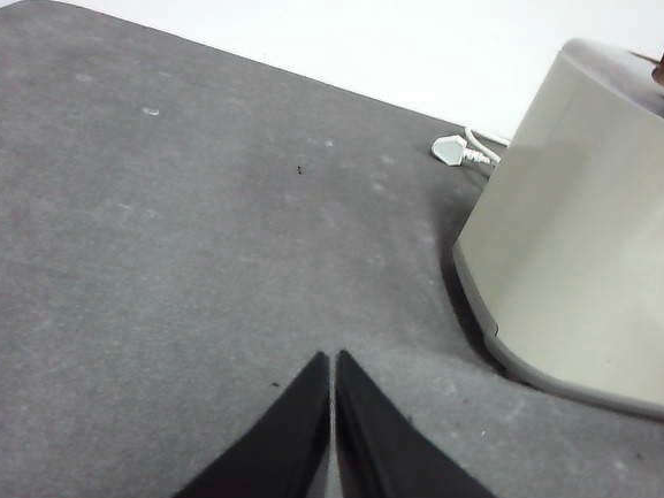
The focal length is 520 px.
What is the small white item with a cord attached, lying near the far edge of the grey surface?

An electrical plug

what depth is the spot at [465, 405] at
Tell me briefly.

The spot at [465, 405] sits about 30.2 cm away.

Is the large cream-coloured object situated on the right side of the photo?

Yes, the large cream-coloured object is on the right side of the photo.

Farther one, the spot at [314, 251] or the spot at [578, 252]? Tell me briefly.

Probably the spot at [314, 251].

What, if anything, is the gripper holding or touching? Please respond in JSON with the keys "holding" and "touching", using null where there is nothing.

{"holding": null, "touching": null}

